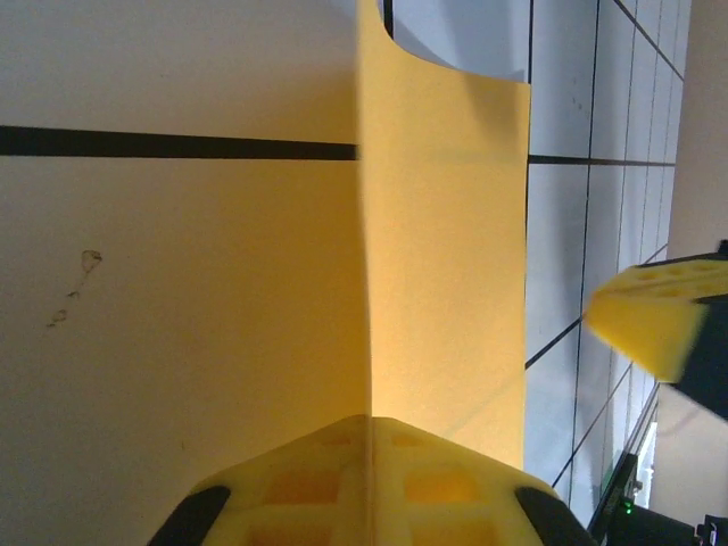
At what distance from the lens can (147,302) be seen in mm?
78

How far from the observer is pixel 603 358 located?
1.171 ft

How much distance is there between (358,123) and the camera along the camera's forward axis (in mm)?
114

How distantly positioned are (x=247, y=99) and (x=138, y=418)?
0.208ft

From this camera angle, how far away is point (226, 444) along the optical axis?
0.094m

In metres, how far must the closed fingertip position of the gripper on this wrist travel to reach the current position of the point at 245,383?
0.029

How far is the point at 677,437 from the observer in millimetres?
665

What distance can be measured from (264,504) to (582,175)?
0.871ft

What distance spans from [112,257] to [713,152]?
722mm

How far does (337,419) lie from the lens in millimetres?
119

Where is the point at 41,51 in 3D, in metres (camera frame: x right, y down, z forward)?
(-0.045, -0.032, 0.063)

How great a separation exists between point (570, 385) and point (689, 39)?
0.542 meters

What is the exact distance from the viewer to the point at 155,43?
0.075m

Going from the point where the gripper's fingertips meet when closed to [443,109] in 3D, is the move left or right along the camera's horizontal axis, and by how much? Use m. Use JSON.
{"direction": "right", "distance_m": 0.024}

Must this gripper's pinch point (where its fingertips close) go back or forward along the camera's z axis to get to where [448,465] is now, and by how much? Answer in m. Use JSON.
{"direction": "back", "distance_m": 0.022}

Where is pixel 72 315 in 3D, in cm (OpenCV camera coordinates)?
(-4.5, 0.6, 6.9)

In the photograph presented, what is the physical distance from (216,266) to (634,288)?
0.172 metres

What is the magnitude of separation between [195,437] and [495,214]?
138 millimetres

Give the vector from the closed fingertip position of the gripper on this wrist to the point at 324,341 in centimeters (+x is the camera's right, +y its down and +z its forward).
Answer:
(-1.1, -1.8, 1.9)

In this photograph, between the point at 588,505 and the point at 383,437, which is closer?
the point at 383,437

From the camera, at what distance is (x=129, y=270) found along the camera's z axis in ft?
0.247

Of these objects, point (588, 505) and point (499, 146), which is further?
point (588, 505)

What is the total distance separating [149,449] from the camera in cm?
8.1

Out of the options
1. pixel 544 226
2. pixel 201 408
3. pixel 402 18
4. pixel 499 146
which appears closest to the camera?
pixel 201 408

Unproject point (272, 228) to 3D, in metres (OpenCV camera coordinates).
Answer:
(-0.019, -0.010, 0.097)

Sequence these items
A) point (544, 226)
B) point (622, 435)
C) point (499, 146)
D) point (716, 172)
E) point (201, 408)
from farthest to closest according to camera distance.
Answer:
point (716, 172) → point (622, 435) → point (544, 226) → point (499, 146) → point (201, 408)

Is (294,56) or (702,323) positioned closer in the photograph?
(294,56)
